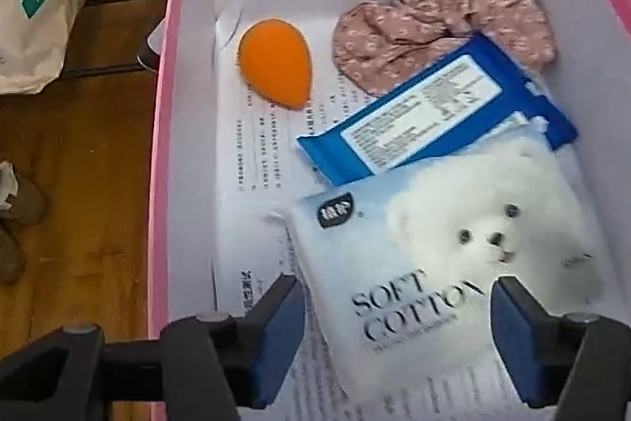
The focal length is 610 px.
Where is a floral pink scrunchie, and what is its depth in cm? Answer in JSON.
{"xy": [454, 21], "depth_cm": 34.5}
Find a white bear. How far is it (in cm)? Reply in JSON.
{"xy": [454, 266], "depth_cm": 26.5}
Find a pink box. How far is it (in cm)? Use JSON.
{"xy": [165, 135], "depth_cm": 21.0}
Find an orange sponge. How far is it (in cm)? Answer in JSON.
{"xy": [275, 62], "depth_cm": 32.3}
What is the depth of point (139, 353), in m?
0.089
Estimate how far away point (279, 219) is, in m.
0.302
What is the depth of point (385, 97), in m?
0.318
